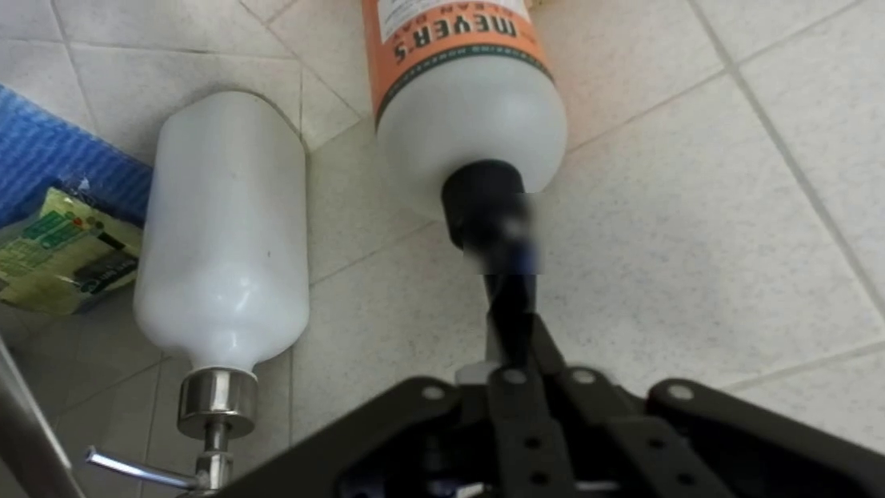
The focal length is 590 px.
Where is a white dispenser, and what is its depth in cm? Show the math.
Position in the image: (224, 231)
Edge pixels: (133, 300), (308, 295)
Span in the image = √((308 − 133)² + (300 − 295)²) = 175 px
True span ≈ 7.5 cm
Depth = focal length × true span / span in the image = 590 × 7.5 / 175 = 25.3 cm
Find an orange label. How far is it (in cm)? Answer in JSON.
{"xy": [460, 36], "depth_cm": 19.0}
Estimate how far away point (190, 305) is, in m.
0.242
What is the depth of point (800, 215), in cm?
17.6
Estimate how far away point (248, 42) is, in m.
0.284
